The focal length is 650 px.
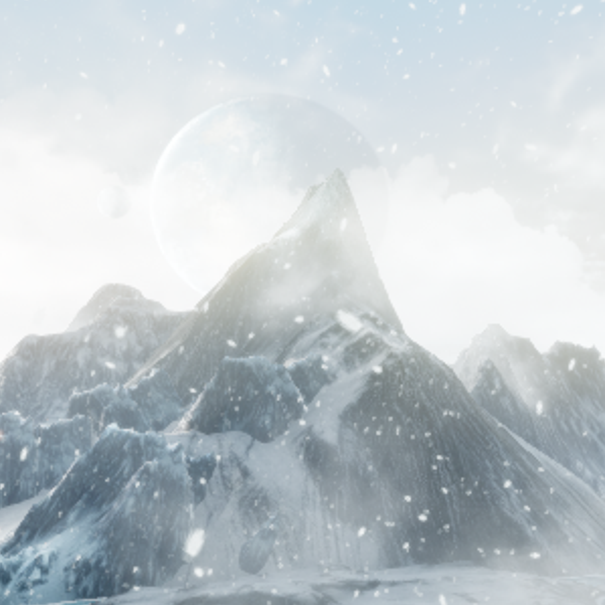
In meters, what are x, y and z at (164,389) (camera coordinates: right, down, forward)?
(-10.03, 6.26, 49.12)

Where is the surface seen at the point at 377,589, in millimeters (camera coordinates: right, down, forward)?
(2518, 9377, 22665)

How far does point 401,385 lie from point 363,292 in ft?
63.3

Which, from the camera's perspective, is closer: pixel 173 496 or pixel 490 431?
pixel 173 496

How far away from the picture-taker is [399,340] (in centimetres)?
4447

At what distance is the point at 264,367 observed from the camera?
37401 mm

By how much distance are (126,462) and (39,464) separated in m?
13.0

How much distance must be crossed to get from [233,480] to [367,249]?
36440mm

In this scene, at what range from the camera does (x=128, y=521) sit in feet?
85.9

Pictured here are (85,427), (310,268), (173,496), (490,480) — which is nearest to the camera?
(173,496)

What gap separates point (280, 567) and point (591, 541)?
15131 mm

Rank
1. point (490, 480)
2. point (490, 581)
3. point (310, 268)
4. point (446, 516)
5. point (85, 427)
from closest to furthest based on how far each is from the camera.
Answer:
1. point (490, 581)
2. point (446, 516)
3. point (490, 480)
4. point (85, 427)
5. point (310, 268)

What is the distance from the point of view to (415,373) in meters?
36.0

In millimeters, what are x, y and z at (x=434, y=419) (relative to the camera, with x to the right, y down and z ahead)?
(6727, 5873, 33669)

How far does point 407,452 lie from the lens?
32031mm

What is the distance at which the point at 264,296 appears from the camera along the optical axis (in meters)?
55.6

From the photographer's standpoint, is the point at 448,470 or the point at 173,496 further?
the point at 448,470

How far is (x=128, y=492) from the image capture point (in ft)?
90.6

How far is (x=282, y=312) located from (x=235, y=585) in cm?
3267

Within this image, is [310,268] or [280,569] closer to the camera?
[280,569]

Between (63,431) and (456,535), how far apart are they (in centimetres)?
2512

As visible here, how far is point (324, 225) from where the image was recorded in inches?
2429

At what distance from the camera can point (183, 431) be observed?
34432mm
